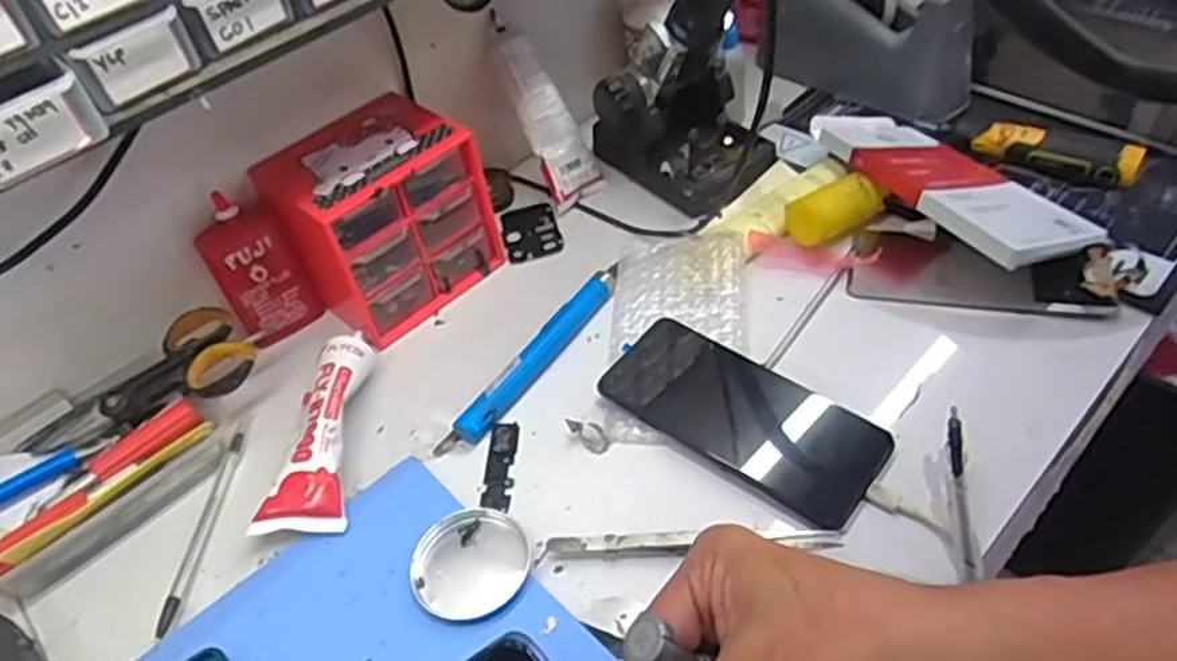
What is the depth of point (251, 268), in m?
0.559
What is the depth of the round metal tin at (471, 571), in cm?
44.1
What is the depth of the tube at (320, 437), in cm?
50.8
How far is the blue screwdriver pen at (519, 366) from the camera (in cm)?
54.7
